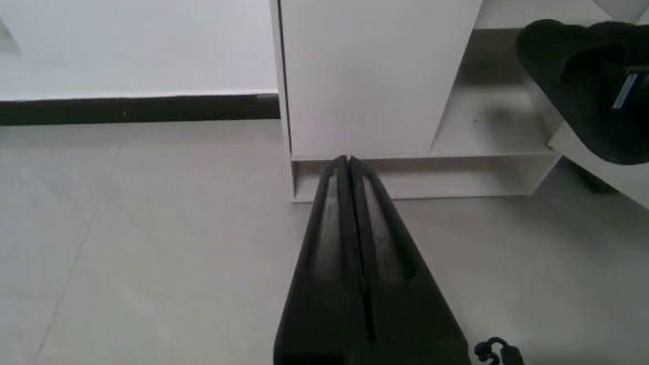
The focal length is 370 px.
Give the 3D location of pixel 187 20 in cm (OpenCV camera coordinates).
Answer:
(-22.4, -26.5, 58.7)

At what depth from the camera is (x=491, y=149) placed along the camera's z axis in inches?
22.26

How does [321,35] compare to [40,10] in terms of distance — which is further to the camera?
[40,10]

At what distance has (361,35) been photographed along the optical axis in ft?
1.276

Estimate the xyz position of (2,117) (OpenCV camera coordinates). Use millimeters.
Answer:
(-630, -128, 691)

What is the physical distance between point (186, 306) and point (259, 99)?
393 millimetres

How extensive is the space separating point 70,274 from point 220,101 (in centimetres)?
38.7

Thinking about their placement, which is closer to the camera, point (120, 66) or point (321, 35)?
point (321, 35)

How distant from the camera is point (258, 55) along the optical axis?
640 mm

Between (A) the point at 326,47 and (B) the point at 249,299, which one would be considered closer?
(A) the point at 326,47

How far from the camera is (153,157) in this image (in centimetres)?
67.8

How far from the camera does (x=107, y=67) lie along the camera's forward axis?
0.637 metres

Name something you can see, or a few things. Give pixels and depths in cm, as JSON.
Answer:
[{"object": "black slippers", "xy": [598, 80], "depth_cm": 31.7}]

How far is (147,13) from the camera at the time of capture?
0.574 meters

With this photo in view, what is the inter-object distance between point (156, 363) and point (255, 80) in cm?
48.9

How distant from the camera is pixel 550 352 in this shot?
50.9 centimetres

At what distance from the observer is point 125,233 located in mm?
591

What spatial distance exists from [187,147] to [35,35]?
29.9cm
